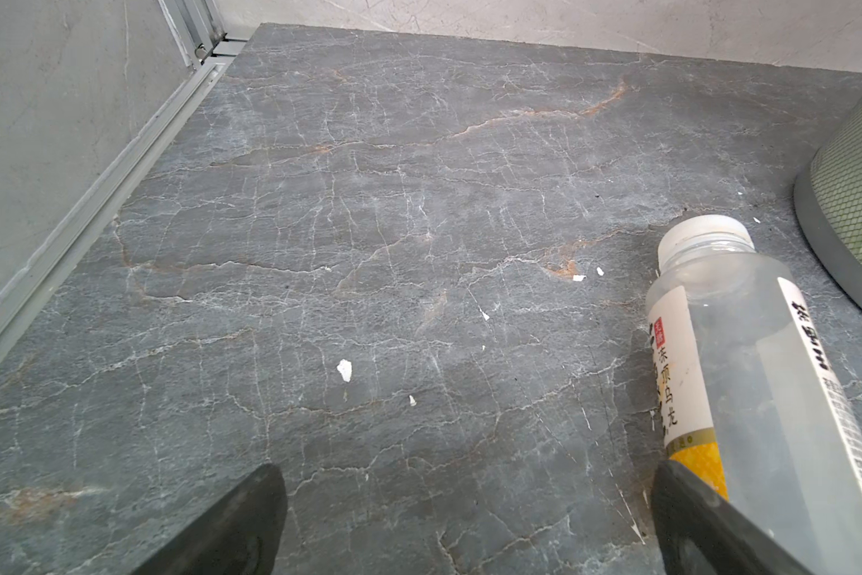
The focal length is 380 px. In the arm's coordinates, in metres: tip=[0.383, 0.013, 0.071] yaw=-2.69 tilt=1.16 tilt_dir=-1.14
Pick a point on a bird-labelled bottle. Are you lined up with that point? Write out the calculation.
Bird-labelled bottle: at (762, 429)
Spot straight below the gripper: (460, 531)
Offset right in the image ≈ 0.091 m
Offset up in the image ≈ 0.017 m
Image right, in the arm's axes = (cos(yaw), sin(yaw)) = (cos(-2.69), sin(-2.69)) = (-0.900, -0.436)
Image up, in the arm's axes = (-sin(yaw), cos(yaw)) = (0.436, -0.900)
Move = offset right × image right + offset up × image up = 0.091 × (-0.900, -0.436) + 0.017 × (0.436, -0.900) = (-0.074, -0.055) m
Goal = tip + move = (0.383, 0.013) + (-0.074, -0.055) = (0.309, -0.042) m
Distance to move = √((-0.074)² + (-0.055)²) = 0.092 m
Lined up (within 0.02 m)? 0.092 ≥ 0.02, so no
